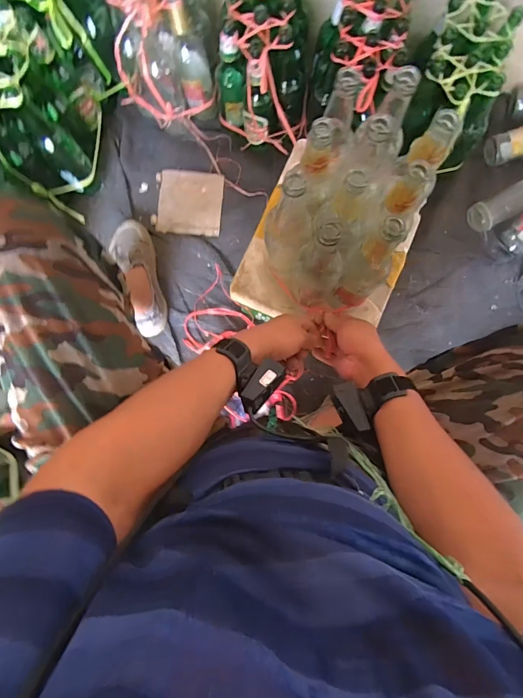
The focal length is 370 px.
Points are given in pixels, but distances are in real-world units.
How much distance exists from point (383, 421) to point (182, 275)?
624 mm

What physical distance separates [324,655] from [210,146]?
39.54 inches

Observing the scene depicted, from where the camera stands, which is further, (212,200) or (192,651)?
(212,200)

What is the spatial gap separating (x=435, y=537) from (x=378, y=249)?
0.310 metres

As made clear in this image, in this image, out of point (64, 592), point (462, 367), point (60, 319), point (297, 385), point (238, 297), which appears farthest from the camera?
point (297, 385)

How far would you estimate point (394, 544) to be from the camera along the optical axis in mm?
254

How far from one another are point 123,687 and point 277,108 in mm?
927

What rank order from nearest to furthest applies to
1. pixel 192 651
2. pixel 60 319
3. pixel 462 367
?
pixel 192 651, pixel 60 319, pixel 462 367

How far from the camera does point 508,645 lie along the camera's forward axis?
0.649ft

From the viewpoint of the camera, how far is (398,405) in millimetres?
444

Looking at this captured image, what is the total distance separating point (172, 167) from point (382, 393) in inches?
31.20

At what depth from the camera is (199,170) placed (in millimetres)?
924

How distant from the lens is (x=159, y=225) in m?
0.902

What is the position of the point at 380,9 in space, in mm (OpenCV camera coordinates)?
(224, -637, 702)

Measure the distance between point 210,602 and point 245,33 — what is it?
0.882 m

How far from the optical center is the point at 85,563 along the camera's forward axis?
21.8 cm

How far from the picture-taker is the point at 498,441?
416mm

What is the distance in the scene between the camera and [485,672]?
17.4cm

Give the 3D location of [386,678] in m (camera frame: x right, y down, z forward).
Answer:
(0.063, 0.166, 0.186)

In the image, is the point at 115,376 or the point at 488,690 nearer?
the point at 488,690

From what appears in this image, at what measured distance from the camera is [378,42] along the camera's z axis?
0.701m

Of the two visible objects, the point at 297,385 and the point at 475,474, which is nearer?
the point at 475,474

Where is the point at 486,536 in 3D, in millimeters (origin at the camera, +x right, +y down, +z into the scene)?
(199, 166, 324)
